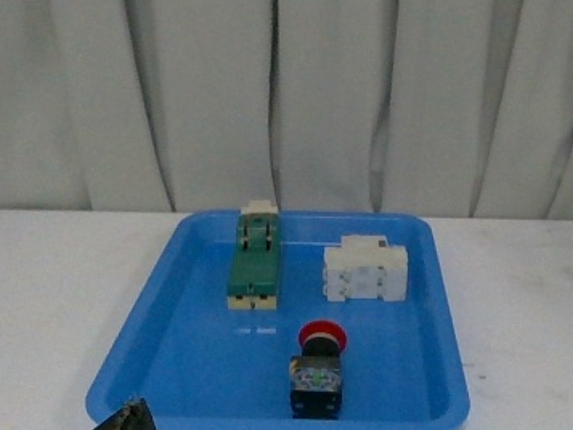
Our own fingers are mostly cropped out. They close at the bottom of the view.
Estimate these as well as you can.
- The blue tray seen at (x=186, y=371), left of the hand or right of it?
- left
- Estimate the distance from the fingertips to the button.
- about 14.1 in
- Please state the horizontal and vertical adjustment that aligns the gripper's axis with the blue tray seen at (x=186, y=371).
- 5.2 in to the left, then 9.8 in down
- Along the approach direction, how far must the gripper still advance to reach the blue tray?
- about 12.8 in
